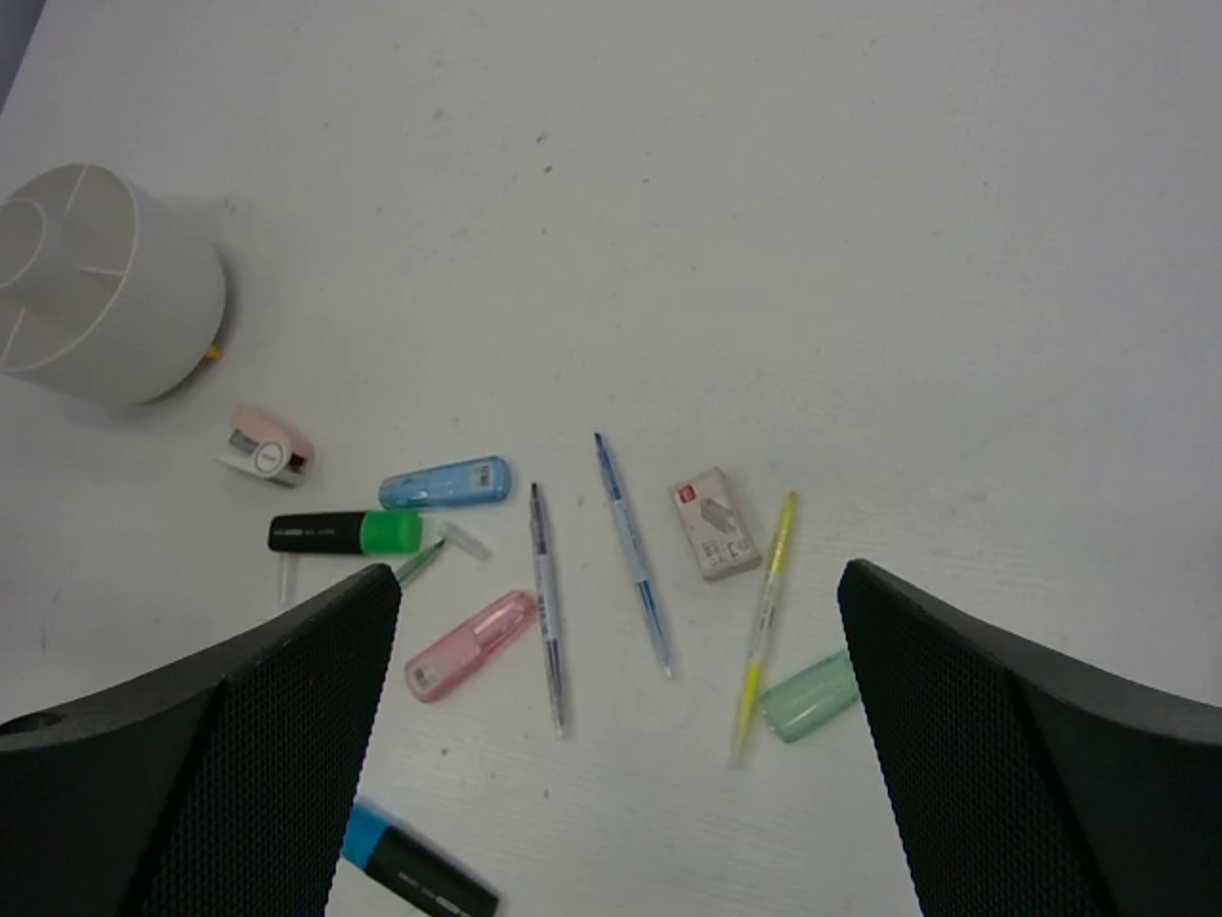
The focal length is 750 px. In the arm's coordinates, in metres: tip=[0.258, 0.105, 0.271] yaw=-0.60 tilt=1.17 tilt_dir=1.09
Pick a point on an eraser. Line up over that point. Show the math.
Eraser: pixel (722, 545)
Spot straight below the gripper: (764, 636)
Error right in the picture ~ -0.018 m
Error up in the picture ~ 0.046 m
Picture right, in the arm's axes = (cos(yaw), sin(yaw)) = (cos(-0.60), sin(-0.60)) = (0.825, -0.565)
Picture up, in the arm's axes = (-sin(yaw), cos(yaw)) = (0.565, 0.825)
Move = error right * picture right + error up * picture up = -0.018 * (0.825, -0.565) + 0.046 * (0.565, 0.825) = (0.011, 0.048) m
Goal = tip + move = (0.258, 0.105) + (0.011, 0.048) = (0.269, 0.153) m
Distance to move = sqrt(0.011**2 + 0.048**2) = 0.049 m
Lined up already (within 0.02 m)? 0.049 >= 0.02, so no
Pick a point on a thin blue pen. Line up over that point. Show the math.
Thin blue pen: pixel (634, 554)
Spot straight below the gripper: (764, 636)
Error right in the picture ~ -0.070 m
Error up in the picture ~ 0.045 m
Picture right, in the arm's axes = (cos(yaw), sin(yaw)) = (cos(-0.60), sin(-0.60)) = (0.825, -0.565)
Picture up, in the arm's axes = (-sin(yaw), cos(yaw)) = (0.565, 0.825)
Move = error right * picture right + error up * picture up = -0.070 * (0.825, -0.565) + 0.045 * (0.565, 0.825) = (-0.032, 0.077) m
Goal = tip + move = (0.258, 0.105) + (-0.032, 0.077) = (0.226, 0.182) m
Distance to move = sqrt((-0.032)**2 + 0.077**2) = 0.083 m
Lined up already (within 0.02 m)? 0.083 >= 0.02, so no
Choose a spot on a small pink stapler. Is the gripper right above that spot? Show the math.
Small pink stapler: pixel (270, 449)
Spot straight below the gripper: (764, 636)
Error right in the picture ~ -0.302 m
Error up in the picture ~ 0.118 m
Picture right, in the arm's axes = (cos(yaw), sin(yaw)) = (cos(-0.60), sin(-0.60)) = (0.825, -0.565)
Picture up, in the arm's axes = (-sin(yaw), cos(yaw)) = (0.565, 0.825)
Move = error right * picture right + error up * picture up = -0.302 * (0.825, -0.565) + 0.118 * (0.565, 0.825) = (-0.182, 0.268) m
Goal = tip + move = (0.258, 0.105) + (-0.182, 0.268) = (0.076, 0.373) m
Distance to move = sqrt((-0.182)**2 + 0.268**2) = 0.324 m
Lined up (within 0.02 m)? 0.324 >= 0.02, so no
